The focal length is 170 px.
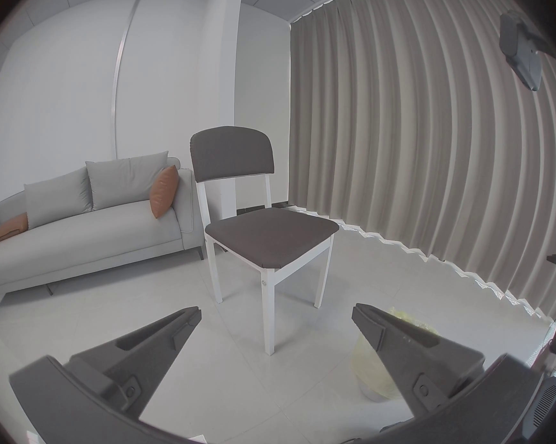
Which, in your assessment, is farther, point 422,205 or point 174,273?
point 422,205

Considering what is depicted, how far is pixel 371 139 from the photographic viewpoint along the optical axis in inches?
55.01

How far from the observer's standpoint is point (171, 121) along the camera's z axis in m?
1.254

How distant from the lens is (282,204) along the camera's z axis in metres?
2.443

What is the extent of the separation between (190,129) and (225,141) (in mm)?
1169

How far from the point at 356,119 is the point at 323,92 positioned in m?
0.577

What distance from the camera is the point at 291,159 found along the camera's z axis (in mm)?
2250

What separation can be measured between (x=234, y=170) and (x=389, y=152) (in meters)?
1.410

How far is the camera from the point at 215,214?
1259 millimetres

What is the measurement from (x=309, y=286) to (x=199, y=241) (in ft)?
2.501

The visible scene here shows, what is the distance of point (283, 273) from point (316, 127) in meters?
1.917

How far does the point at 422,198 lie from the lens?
109.3 centimetres

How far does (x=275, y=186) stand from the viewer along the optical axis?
2.269m

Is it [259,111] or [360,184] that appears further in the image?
[259,111]

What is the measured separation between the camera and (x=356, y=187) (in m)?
1.616

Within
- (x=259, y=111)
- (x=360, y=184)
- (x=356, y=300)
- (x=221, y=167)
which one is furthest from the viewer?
(x=259, y=111)

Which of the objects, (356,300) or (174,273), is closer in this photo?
(356,300)

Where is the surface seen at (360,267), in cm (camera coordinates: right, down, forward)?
(58.2, 31.5, 107.5)

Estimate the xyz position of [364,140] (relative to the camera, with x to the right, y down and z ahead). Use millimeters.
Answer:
(852, -806, 1437)

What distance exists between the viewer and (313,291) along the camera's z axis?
87.3cm

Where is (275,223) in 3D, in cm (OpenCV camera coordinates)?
(-0.8, 0.5, 60.4)

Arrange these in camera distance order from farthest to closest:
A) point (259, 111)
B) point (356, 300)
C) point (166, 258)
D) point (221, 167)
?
point (259, 111)
point (166, 258)
point (356, 300)
point (221, 167)

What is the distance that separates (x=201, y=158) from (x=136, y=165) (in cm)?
104.0
